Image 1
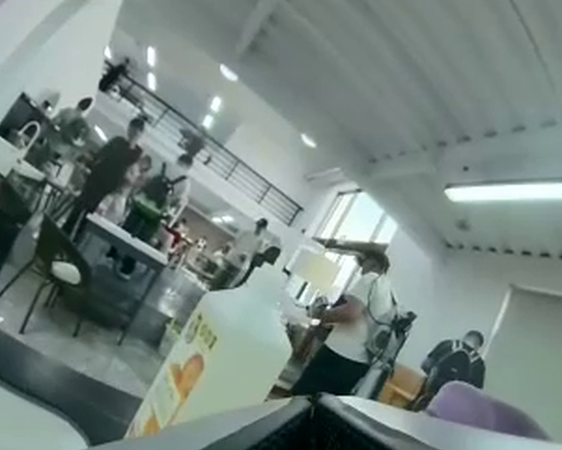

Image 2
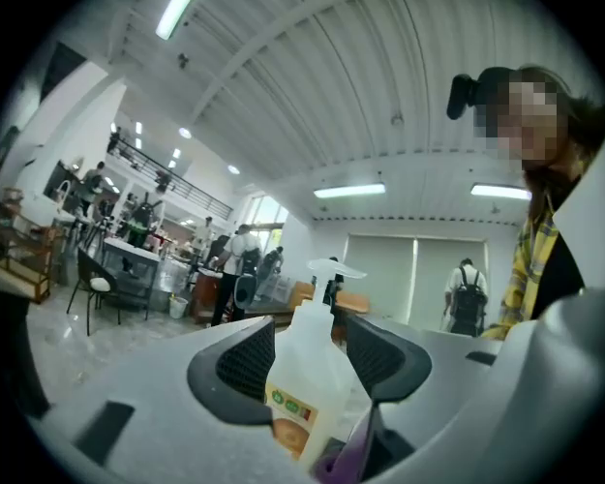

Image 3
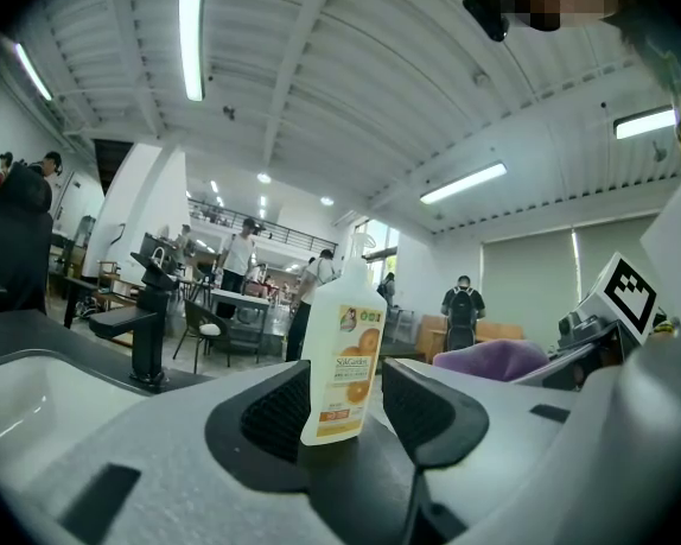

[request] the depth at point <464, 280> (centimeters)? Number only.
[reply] 222
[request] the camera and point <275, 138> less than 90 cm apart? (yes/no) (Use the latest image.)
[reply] no
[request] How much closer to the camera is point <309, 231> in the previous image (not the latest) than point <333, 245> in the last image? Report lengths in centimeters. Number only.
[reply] 120
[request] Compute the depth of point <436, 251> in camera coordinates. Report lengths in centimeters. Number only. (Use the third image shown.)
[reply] 404
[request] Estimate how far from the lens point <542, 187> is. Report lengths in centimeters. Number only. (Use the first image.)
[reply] 158
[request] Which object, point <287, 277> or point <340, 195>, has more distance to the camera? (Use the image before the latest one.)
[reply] point <287, 277>
